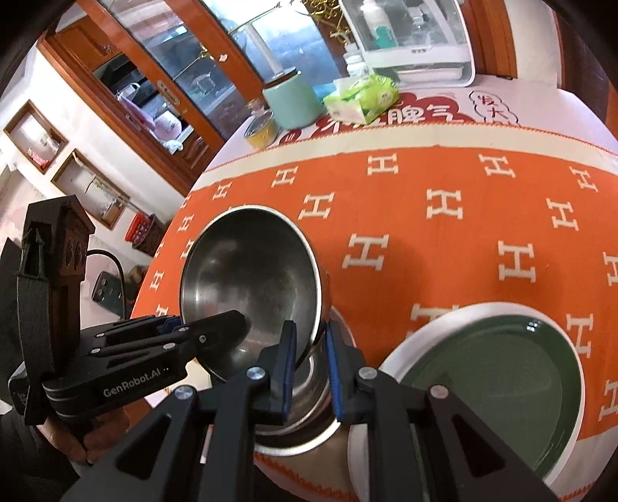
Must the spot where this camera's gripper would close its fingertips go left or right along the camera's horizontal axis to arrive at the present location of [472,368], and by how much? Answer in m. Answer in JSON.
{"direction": "right", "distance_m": 0.117}

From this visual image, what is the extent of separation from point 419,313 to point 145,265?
1.798 m

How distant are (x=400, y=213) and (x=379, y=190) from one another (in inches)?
2.04

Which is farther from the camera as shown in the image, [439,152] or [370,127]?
[370,127]

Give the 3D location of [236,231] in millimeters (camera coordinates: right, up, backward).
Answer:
(-52, 25, -163)

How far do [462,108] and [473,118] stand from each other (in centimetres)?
4.8

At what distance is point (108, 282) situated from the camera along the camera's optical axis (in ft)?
3.557

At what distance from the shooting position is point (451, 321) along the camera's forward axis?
17.4 centimetres

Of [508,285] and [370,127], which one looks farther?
[370,127]

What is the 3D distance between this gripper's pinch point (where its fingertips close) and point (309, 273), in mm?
36

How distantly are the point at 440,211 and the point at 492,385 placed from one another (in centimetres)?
19.7

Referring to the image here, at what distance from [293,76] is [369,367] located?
1.814 ft

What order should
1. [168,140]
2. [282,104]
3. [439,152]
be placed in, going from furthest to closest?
[168,140]
[282,104]
[439,152]

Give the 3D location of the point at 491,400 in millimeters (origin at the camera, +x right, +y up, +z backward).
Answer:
(136, -100, -115)

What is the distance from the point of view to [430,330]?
7.05 inches

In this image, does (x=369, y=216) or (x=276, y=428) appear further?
(x=369, y=216)

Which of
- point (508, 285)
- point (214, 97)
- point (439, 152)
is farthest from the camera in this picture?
point (214, 97)

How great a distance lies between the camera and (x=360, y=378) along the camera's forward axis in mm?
77

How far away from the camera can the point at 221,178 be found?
535mm

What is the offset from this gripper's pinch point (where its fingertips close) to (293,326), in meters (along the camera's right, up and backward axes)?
(-0.009, 0.007, 0.015)

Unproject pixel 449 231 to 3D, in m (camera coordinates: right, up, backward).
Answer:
(0.156, 0.039, -0.229)

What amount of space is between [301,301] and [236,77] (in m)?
0.831

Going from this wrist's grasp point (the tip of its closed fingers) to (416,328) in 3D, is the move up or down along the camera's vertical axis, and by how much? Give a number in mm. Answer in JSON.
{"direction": "down", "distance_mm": 21}

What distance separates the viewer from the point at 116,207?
3.927ft

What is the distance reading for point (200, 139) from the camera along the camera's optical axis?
4.386 ft

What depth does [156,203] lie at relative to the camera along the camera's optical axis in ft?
4.635

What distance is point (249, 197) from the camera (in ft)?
1.404
